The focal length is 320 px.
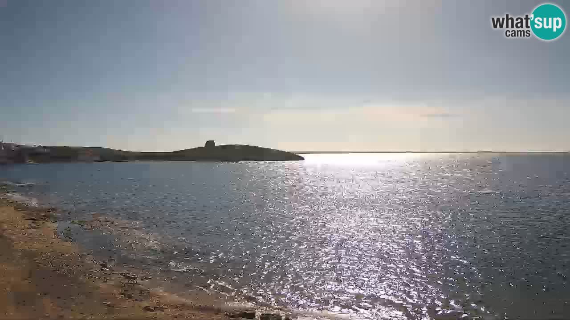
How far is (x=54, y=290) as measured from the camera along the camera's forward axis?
16172 mm

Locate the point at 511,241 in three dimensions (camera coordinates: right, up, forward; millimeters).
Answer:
(20449, -7339, 29141)

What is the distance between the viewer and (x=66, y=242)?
27.0 metres

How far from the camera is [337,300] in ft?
56.1

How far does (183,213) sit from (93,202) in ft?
69.8

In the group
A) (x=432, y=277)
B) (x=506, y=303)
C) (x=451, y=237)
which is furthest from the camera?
(x=451, y=237)

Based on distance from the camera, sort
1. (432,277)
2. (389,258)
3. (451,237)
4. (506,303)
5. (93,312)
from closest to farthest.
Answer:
(93,312) → (506,303) → (432,277) → (389,258) → (451,237)

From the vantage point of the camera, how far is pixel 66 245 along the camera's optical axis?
1030 inches

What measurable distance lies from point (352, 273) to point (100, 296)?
1433 centimetres

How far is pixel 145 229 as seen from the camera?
33781 millimetres

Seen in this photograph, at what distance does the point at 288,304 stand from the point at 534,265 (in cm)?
1815

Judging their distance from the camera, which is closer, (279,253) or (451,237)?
(279,253)

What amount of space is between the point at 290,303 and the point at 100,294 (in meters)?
9.58

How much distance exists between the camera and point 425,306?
1631 cm

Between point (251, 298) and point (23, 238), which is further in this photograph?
point (23, 238)

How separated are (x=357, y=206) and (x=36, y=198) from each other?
5542 centimetres

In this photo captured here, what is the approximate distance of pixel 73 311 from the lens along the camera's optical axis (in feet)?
45.6

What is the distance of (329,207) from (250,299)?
1382 inches

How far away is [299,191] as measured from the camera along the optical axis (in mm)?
77438

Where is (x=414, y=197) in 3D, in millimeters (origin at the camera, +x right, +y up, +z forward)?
(25658, -7350, 63781)

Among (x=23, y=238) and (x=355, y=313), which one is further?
(x=23, y=238)

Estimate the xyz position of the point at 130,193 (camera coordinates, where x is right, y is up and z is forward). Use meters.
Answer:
(-31.77, -6.90, 66.25)

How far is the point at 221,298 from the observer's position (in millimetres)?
17203
